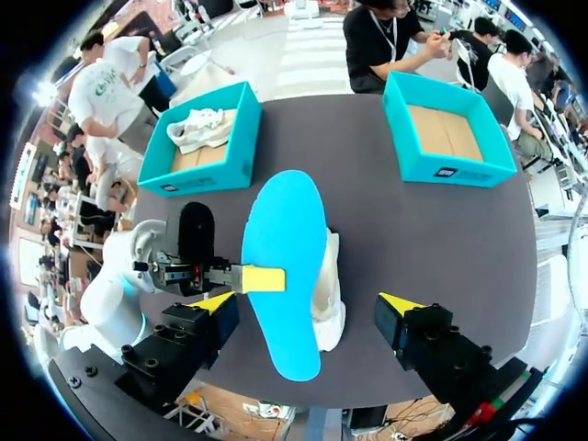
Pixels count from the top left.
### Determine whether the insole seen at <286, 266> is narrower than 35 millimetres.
No

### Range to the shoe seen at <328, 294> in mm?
338

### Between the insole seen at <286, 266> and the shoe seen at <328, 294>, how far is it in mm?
187

